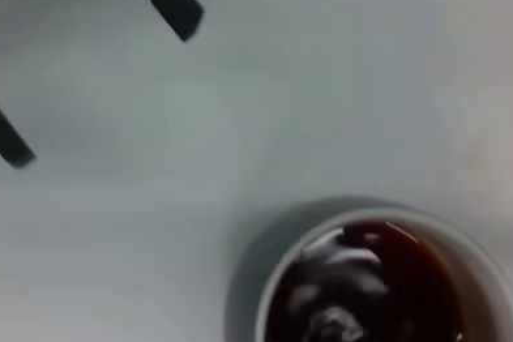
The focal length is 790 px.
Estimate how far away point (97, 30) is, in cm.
33.8
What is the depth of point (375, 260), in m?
0.30
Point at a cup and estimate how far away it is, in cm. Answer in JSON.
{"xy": [279, 286], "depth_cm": 29.9}
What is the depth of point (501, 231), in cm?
31.9
